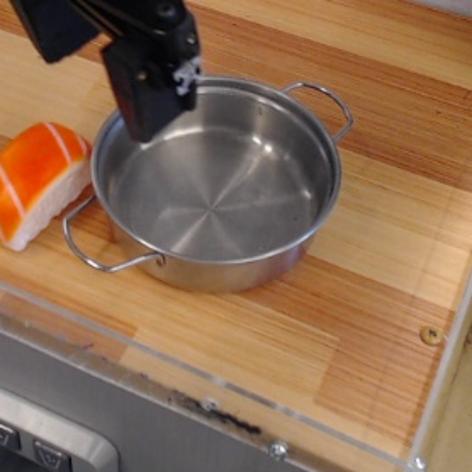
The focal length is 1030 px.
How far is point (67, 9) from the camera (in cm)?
37.5
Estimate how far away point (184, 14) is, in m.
0.29
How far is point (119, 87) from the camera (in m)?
0.33
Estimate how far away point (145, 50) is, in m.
0.31
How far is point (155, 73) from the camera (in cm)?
31.8
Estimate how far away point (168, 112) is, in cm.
34.8
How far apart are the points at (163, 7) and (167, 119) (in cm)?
6.3
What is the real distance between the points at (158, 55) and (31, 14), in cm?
7.3
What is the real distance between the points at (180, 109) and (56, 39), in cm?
5.9
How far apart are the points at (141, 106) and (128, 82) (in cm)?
1.3
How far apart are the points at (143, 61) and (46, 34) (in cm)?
7.4
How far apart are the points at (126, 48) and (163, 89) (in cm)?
3.5
